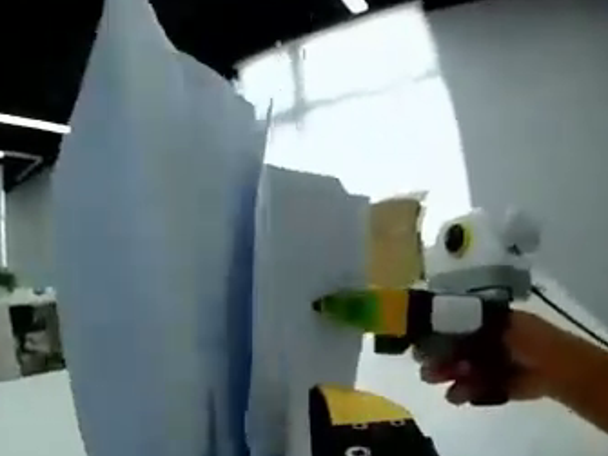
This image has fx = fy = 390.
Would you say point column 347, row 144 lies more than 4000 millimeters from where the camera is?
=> nope
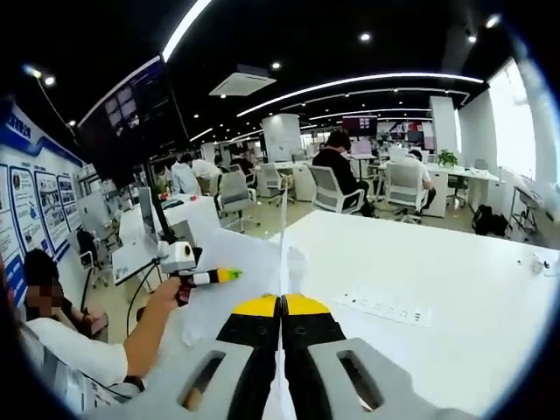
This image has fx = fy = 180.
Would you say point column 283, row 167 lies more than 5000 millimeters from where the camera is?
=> nope
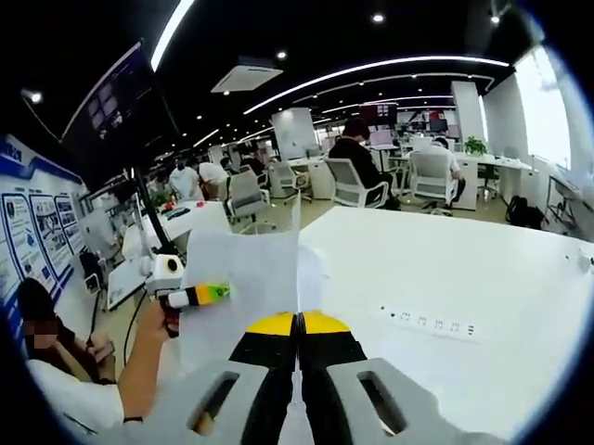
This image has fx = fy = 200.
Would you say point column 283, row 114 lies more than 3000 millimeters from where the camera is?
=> yep
